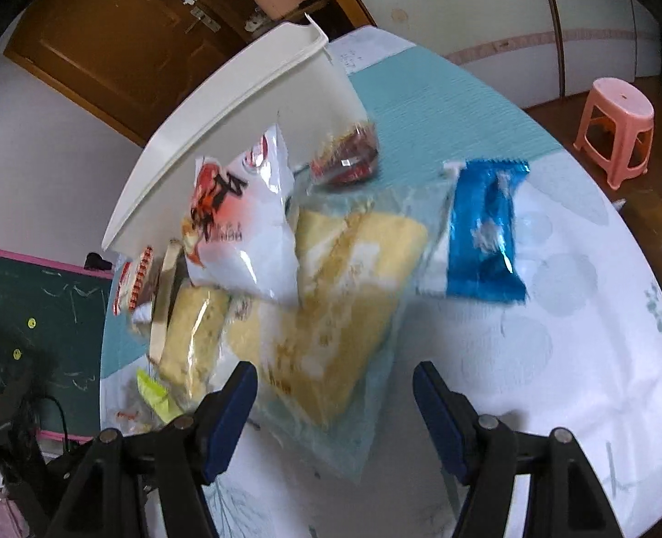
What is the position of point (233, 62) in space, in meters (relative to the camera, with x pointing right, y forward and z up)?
(-0.139, 0.303, 0.300)

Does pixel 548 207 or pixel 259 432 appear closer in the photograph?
pixel 548 207

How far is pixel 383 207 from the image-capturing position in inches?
6.61

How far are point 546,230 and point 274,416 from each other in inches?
7.32

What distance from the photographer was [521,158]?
133mm

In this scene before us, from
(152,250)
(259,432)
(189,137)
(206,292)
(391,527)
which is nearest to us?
(391,527)

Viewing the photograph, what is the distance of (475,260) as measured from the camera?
4.37 inches

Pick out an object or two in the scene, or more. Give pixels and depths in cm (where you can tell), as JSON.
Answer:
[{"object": "pink stool", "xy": [616, 123]}, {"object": "round table", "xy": [563, 343], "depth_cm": 8.9}, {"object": "bin", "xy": [224, 113], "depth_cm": 16.2}, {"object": "green chalkboard", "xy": [36, 324]}, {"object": "blue packet", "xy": [485, 233], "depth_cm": 11.0}, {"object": "small red-wrapped snack", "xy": [348, 155], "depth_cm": 16.2}]

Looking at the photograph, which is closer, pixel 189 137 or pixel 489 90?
pixel 489 90

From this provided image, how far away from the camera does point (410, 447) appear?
10.7 centimetres

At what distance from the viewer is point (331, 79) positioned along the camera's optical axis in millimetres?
157

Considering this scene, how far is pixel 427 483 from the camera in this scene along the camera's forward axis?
0.309 feet

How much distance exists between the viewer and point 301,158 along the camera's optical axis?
21.5 centimetres

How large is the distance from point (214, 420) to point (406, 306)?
10.3 cm

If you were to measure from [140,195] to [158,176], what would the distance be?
3.3cm

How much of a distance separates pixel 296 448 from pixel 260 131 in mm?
211

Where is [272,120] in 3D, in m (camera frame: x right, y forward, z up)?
(-0.042, 0.178, 0.107)

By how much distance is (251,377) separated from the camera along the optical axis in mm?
100
